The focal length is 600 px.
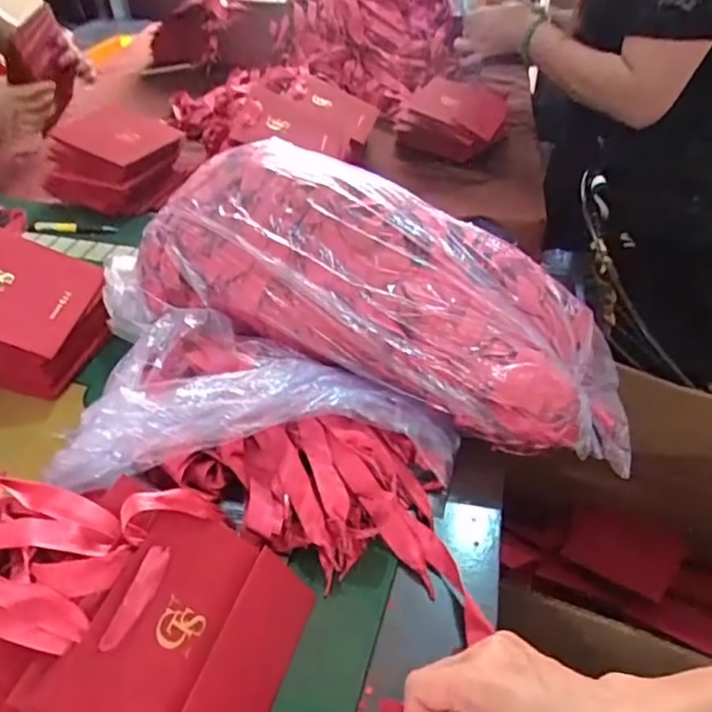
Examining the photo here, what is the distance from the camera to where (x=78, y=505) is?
1.301 feet

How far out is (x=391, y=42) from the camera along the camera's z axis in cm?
121.2

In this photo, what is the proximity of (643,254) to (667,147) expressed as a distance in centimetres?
21.6

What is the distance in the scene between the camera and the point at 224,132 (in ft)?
2.515

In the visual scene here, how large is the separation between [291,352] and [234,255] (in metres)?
0.113

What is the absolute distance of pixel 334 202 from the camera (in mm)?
585

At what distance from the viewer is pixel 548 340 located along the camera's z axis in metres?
0.530

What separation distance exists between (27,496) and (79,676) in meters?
0.131

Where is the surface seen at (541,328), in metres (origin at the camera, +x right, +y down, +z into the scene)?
(0.166, -0.025, 0.534)

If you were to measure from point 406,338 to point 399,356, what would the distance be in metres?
0.017

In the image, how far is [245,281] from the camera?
0.577 meters

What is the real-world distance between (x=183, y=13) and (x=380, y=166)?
34.50 inches

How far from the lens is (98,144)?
85.6 centimetres

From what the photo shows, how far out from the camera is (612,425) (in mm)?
562

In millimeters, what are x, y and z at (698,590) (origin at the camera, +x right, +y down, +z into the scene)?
(485, 331, 835)

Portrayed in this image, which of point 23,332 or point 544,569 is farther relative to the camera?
point 544,569

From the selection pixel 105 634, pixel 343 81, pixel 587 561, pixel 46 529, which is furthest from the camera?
pixel 343 81

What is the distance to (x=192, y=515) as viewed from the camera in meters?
0.396

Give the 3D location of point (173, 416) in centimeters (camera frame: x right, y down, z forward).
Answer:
(-13.9, 4.6, 45.7)

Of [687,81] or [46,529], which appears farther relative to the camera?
[687,81]

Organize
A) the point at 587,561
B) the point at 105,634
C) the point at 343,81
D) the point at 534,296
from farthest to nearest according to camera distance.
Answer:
1. the point at 343,81
2. the point at 587,561
3. the point at 534,296
4. the point at 105,634

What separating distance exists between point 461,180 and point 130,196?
482 mm

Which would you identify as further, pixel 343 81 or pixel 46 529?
pixel 343 81
